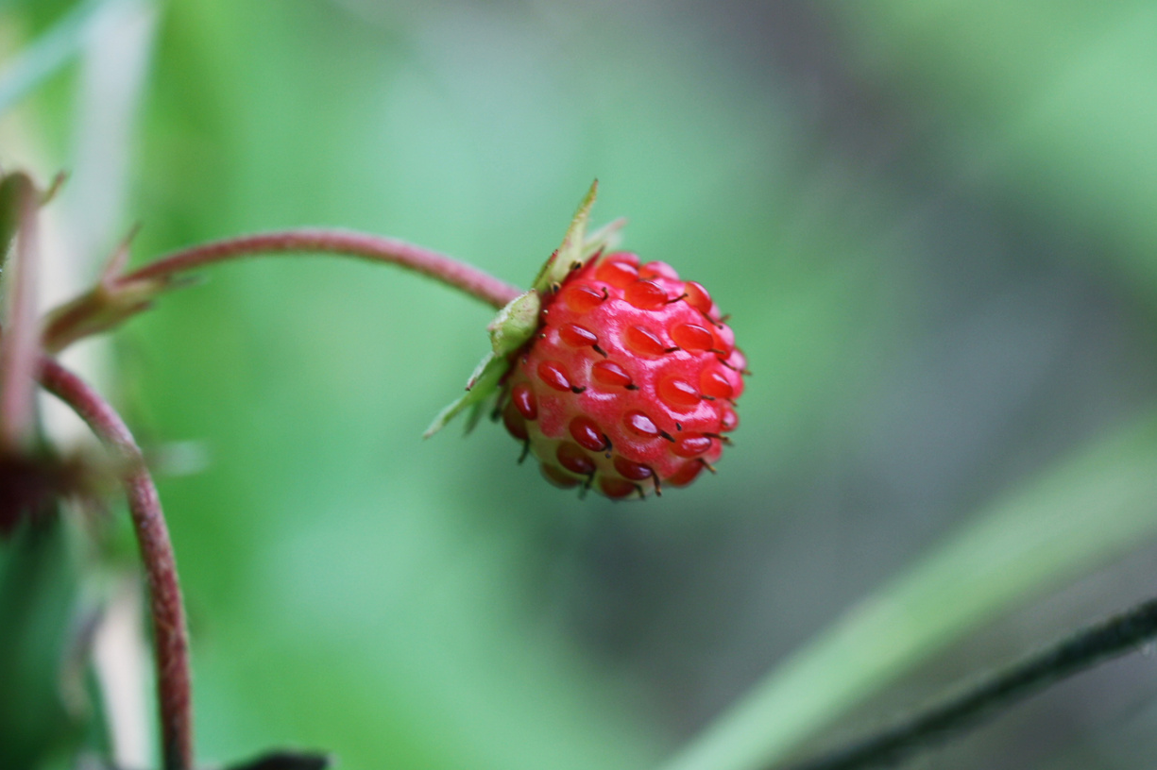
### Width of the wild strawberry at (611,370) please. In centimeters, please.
Looks like 1.1 centimeters.

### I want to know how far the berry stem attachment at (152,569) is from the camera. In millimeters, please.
Approximately 81 millimeters.

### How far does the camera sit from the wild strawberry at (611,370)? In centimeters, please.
About 8.1 centimeters.

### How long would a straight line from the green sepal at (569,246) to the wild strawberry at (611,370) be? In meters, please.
Looks like 0.007 meters.

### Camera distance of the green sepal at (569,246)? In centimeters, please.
Approximately 8.4 centimeters.

